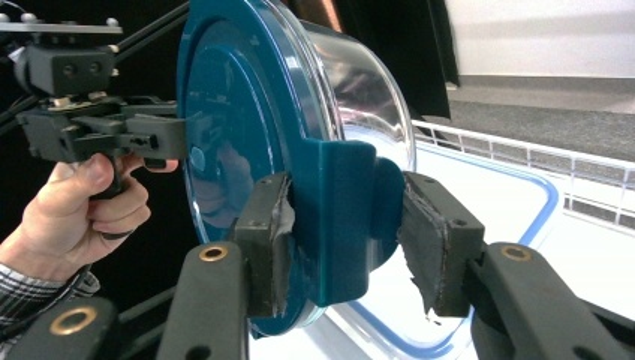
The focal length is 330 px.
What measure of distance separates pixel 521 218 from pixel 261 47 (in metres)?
0.152

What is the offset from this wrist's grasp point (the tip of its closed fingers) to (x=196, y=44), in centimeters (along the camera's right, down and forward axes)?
(-7.4, -8.0, 6.2)

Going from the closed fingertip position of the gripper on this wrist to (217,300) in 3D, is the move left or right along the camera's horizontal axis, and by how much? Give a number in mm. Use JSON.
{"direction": "left", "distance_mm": 25}

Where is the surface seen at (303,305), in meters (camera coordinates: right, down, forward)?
(-0.005, 0.043, 0.111)

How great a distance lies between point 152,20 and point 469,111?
148.5 centimetres

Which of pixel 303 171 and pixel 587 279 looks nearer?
pixel 303 171

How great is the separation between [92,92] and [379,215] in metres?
0.246

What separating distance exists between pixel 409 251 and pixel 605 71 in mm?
1735

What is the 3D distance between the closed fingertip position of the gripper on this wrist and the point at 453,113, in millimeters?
1820

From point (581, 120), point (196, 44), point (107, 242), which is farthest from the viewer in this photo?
point (581, 120)

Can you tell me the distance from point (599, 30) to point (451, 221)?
167.5 cm

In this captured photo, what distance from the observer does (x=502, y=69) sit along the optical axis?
1.629 m

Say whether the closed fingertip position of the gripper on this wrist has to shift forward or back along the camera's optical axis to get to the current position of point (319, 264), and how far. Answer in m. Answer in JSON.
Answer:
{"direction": "back", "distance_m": 0.022}

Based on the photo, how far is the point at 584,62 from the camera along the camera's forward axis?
1.343 meters

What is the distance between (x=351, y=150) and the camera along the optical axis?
8.3 centimetres

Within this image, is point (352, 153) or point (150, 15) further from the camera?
point (150, 15)

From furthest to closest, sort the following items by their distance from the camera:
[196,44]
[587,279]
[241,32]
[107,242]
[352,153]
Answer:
[587,279] → [107,242] → [196,44] → [241,32] → [352,153]

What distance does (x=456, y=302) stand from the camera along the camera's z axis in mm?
74

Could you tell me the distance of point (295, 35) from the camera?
99 mm

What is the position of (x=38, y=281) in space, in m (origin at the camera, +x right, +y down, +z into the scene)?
(-0.221, 0.081, 0.257)

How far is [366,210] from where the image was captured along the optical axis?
90 millimetres

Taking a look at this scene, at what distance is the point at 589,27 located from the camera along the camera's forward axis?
1.257 metres

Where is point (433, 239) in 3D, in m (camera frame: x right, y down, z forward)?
(0.027, 0.014, 0.075)

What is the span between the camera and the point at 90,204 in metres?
0.244

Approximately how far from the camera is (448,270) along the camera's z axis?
72mm

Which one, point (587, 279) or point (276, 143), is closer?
point (276, 143)
